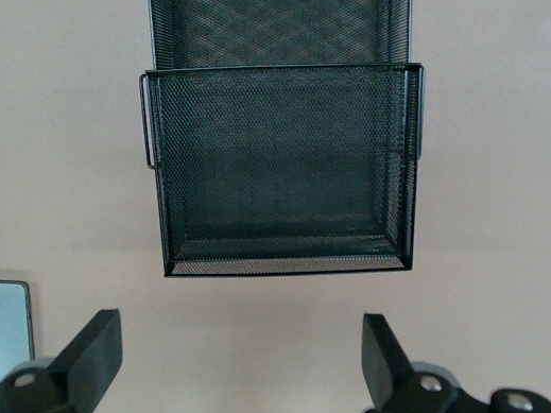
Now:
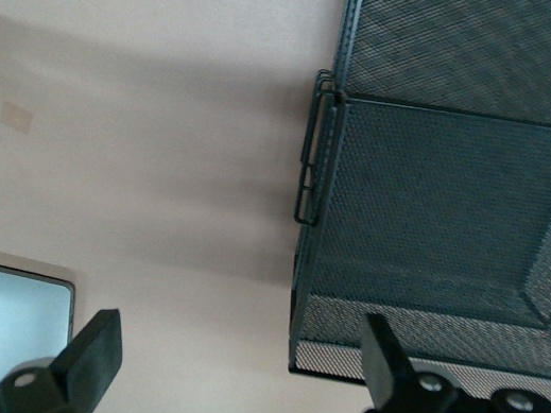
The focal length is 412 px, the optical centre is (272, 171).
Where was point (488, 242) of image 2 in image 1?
[337, 181]
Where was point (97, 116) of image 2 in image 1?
[24, 140]
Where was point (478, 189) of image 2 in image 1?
[315, 141]
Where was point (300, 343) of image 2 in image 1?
[179, 262]
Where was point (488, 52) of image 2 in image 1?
[290, 41]
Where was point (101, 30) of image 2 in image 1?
[17, 77]
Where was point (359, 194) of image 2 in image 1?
[229, 162]
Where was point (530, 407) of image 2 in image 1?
on the gripper
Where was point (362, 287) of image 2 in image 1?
[249, 235]
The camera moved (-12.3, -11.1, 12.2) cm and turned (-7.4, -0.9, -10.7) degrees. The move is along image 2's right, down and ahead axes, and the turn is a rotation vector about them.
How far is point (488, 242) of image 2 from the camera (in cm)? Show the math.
In image 1: (337, 181)
Lens distortion: small
Without the rotation = (337, 181) rotated by (7.4, 0.9, 10.7) degrees = (346, 141)
Disparity in x = 346 - 488 = -142 px
Pixels from centre = 346 - 272 = 74 px
Depth = (focal length · move right - pixels from centre · move ahead) / disparity = (412 · (-12.3) - 74 · 12.2) / (-142) = (-5067.6 - 902.8) / (-142) = -5970.4 / (-142) = 42.0 cm
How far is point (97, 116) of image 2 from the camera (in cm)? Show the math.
In image 1: (24, 140)
Lens distortion: small
Without the rotation = (24, 140) rotated by (7.4, 0.9, 10.7) degrees = (42, 40)
Disparity in y = 40 - 116 = -76 px
Pixels from centre = 40 - 171 = -131 px
Depth = (focal length · move down - pixels from centre · move ahead) / disparity = (412 · (-11.1) - (-131) · 12.2) / (-76) = (-4573.2 - (-1598.2)) / (-76) = -2975 / (-76) = 39.1 cm
